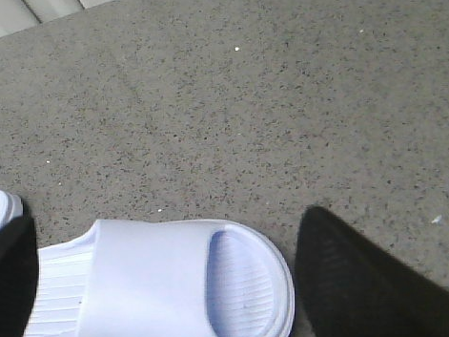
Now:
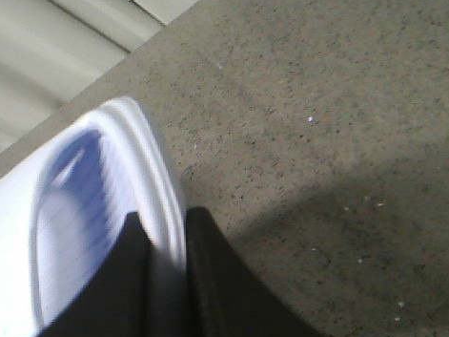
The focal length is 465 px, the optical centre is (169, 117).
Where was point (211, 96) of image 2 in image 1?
[107, 83]
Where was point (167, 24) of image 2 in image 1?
[87, 8]
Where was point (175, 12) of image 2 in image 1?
[98, 0]
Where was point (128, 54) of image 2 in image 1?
[38, 23]
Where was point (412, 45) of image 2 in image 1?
[284, 85]
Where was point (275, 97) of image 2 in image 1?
[163, 98]
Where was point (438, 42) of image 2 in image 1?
[304, 89]
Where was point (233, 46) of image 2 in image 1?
[141, 45]
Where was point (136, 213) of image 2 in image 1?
moved
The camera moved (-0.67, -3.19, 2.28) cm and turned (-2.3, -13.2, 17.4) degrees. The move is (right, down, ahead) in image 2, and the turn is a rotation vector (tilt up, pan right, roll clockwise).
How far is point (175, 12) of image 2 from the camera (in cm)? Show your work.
Match in image 1: (98, 0)
Lens distortion: small
Corrected for the turn = (98, 0) rotated by (2.3, 13.2, -17.4) degrees = (170, -7)
Parallax in y = -7 - 12 = -19 px
Pixels from centre = -7 - 117 = -124 px
Depth = (focal length * move down - pixels from centre * move ahead) / parallax = (465 * (-3.19) - (-124) * 2.28) / (-19) = (-1483.35 - (-282.72)) / (-19) = -1200.63 / (-19) = 63.2 cm
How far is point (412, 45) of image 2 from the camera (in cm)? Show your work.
Match in image 1: (284, 85)
Lens distortion: small
Corrected for the turn = (284, 85) rotated by (2.3, 13.2, -17.4) degrees = (386, 10)
Parallax in y = 10 - 45 = -35 px
Pixels from centre = 10 - 117 = -107 px
Depth = (focal length * move down - pixels from centre * move ahead) / parallax = (465 * (-3.19) - (-107) * 2.28) / (-35) = (-1483.35 - (-243.96)) / (-35) = -1239.39 / (-35) = 35.4 cm
